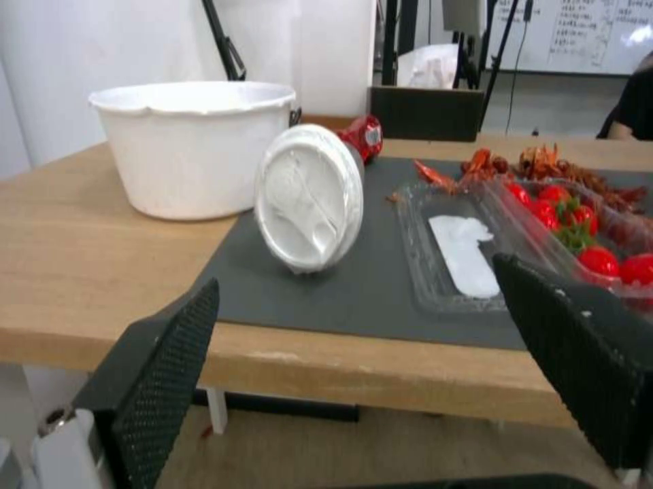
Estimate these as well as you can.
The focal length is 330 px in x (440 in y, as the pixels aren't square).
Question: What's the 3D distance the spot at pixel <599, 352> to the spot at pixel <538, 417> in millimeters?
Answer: About 153 mm.

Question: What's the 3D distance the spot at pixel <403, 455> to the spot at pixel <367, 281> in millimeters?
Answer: About 877 mm.

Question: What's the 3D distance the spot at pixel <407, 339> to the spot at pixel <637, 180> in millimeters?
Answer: About 514 mm.

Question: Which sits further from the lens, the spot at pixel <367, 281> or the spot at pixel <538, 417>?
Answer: The spot at pixel <367, 281>.

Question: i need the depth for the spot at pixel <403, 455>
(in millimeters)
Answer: About 998 mm.

